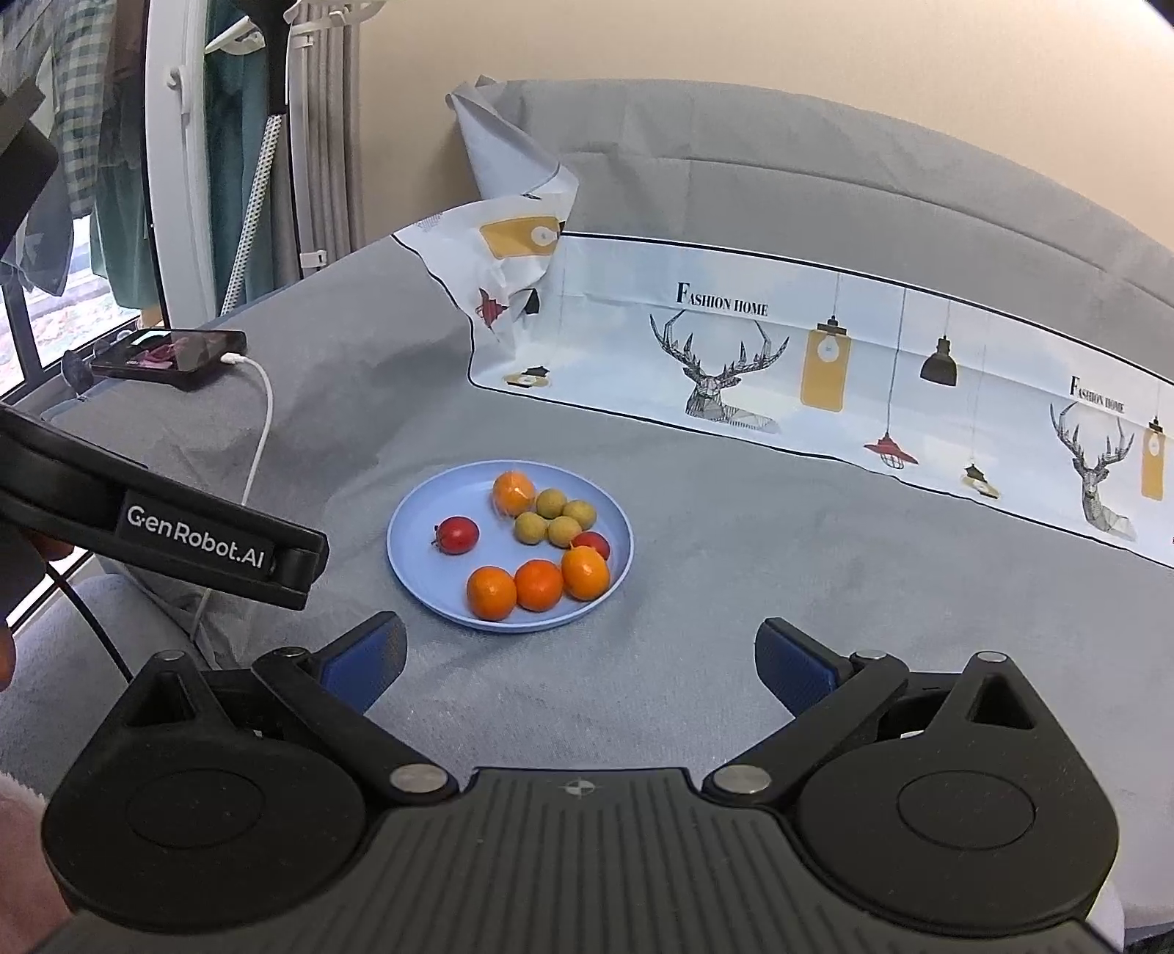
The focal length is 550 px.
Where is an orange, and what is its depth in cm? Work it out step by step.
Location: (491, 591)
Edge pixels: (491, 566), (491, 620)
Apparent size = 620 - 566 = 54 px
Actual size ≈ 3.7 cm
Distance from the camera = focal length * actual size / apparent size = 550 * 3.7 / 54 = 37.7 cm
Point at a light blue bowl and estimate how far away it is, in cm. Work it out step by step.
Location: (434, 577)
Edge pixels: (387, 547), (633, 547)
Apparent size = 633 - 387 = 246 px
Actual size ≈ 19.4 cm
Distance from the camera = focal length * actual size / apparent size = 550 * 19.4 / 246 = 43.4 cm
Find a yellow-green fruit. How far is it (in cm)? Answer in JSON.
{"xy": [560, 531], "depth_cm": 44.3}
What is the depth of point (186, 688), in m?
0.066
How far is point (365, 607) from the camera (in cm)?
36.5
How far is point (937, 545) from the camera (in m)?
0.476
